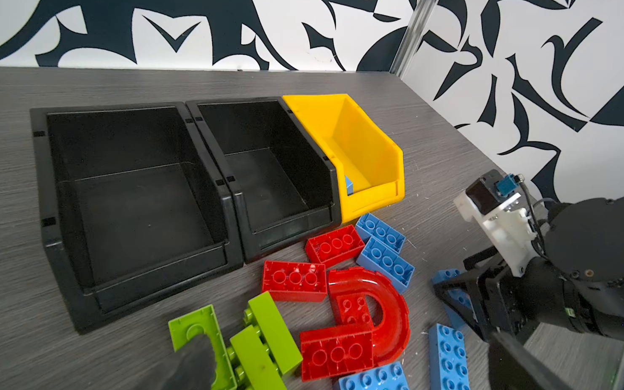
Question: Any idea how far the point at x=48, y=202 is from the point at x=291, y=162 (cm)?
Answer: roughly 23.6 centimeters

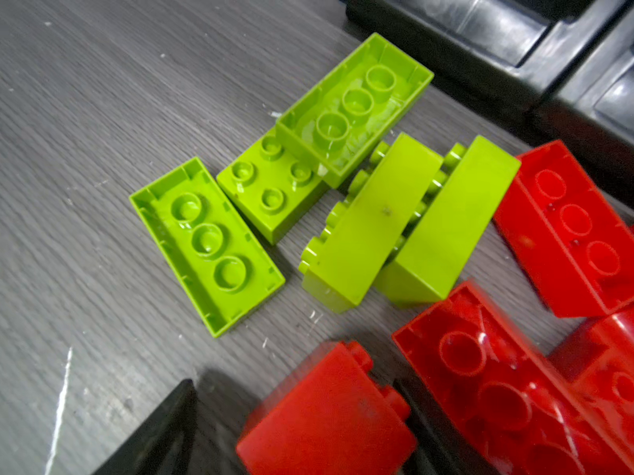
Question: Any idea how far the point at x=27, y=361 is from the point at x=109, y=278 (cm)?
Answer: roughly 3.8 centimeters

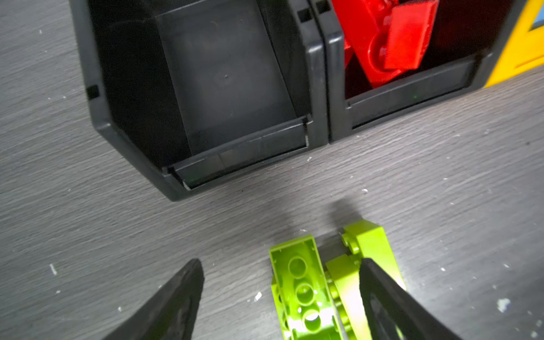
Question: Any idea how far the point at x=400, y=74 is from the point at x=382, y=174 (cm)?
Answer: roughly 7.5 centimeters

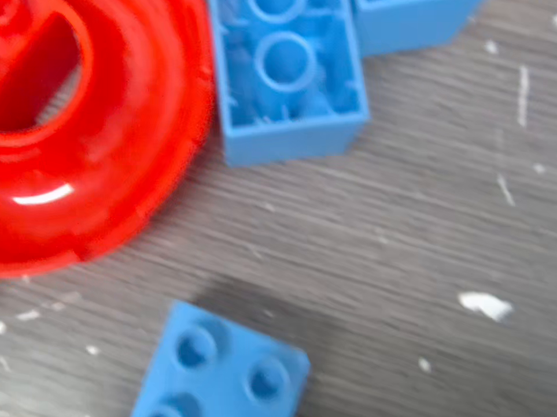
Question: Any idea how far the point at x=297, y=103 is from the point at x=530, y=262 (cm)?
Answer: roughly 7.4 centimeters

